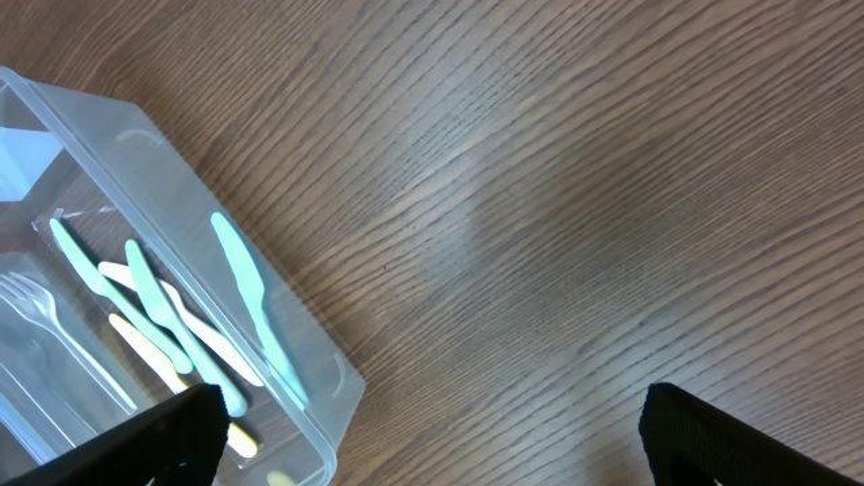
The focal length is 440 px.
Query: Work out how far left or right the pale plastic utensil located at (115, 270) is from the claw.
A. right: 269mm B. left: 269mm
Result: B.
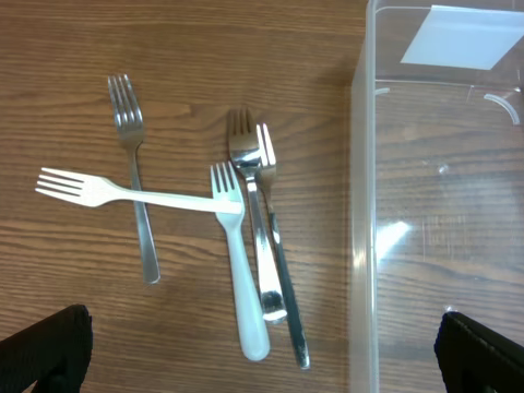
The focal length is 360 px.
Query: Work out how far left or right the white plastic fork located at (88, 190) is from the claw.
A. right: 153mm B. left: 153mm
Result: B.
